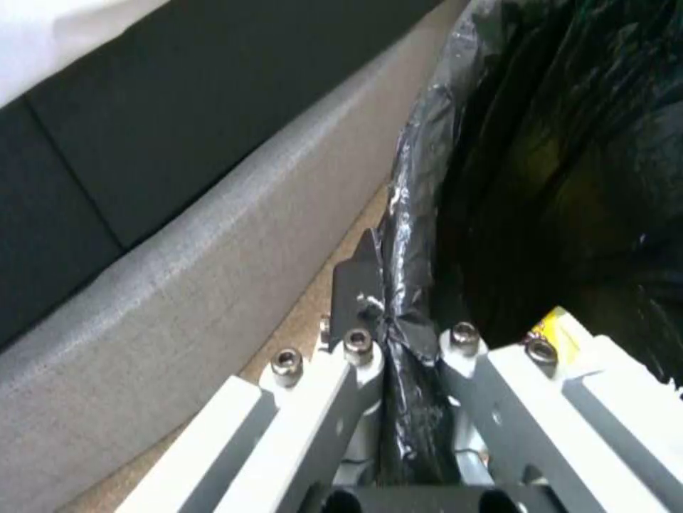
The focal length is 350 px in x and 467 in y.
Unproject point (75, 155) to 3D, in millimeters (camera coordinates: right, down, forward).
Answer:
(-192, -58, 245)

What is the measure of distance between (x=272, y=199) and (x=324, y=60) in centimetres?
13.1

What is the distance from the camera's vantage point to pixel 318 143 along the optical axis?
15.47 inches

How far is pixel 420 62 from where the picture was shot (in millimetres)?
535

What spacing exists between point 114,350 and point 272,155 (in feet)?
0.668

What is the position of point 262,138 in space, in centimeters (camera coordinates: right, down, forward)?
(-8.4, -9.7, 36.2)

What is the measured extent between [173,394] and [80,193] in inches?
7.69

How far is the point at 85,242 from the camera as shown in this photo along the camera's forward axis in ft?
0.905

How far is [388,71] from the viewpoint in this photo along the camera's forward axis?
46.2 centimetres

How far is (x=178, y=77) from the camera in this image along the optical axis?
273 millimetres

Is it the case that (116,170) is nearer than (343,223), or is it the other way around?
(116,170)

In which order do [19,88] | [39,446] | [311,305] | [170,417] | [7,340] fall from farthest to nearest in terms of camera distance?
[311,305] → [170,417] → [39,446] → [7,340] → [19,88]

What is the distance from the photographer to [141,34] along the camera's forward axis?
0.241 meters

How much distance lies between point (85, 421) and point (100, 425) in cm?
1.7

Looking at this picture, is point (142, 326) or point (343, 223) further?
point (343, 223)

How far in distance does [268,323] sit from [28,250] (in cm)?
25.2

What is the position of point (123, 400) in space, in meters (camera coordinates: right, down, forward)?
(-0.218, 0.103, 0.340)

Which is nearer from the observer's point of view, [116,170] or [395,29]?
[116,170]

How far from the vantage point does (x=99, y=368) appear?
303 millimetres

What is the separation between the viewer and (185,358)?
1.207 feet

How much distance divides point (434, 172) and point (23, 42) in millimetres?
234

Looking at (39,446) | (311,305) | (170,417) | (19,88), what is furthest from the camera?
(311,305)

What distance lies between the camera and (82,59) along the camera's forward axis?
22.3 centimetres
